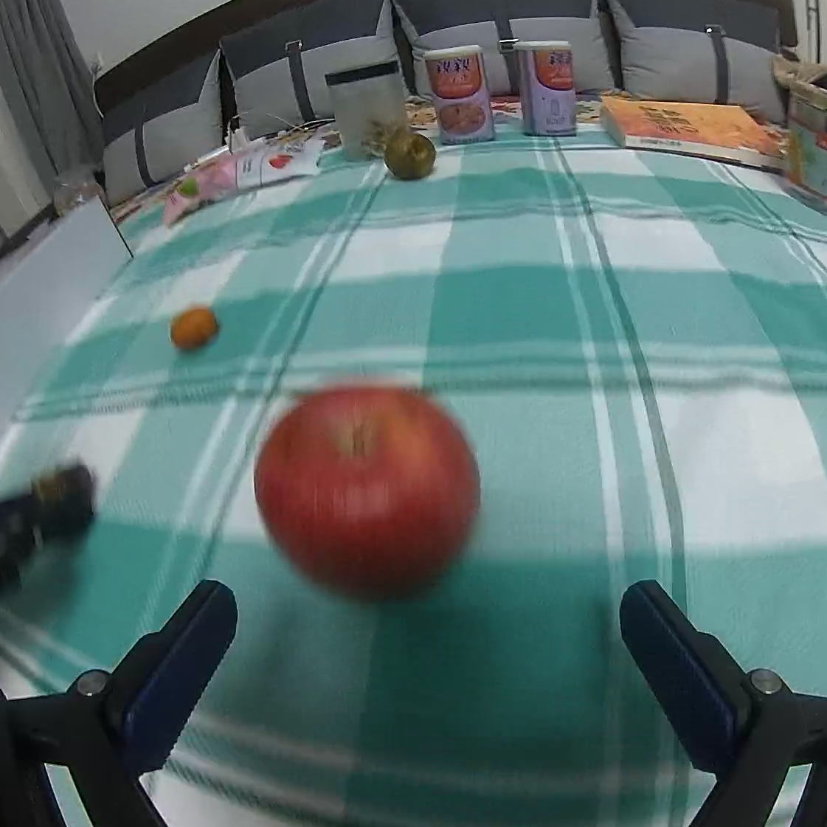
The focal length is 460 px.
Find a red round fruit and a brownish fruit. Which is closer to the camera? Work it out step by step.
Red round fruit: at (367, 482), depth: about 11.1 cm
Brownish fruit: at (195, 326), depth: about 24.8 cm
Compare the depths: 11.1 < 24.8
Closer to the camera: red round fruit
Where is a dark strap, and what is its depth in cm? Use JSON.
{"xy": [298, 77], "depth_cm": 91.6}
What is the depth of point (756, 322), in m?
0.187
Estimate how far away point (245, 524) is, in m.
0.172
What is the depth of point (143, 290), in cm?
35.6
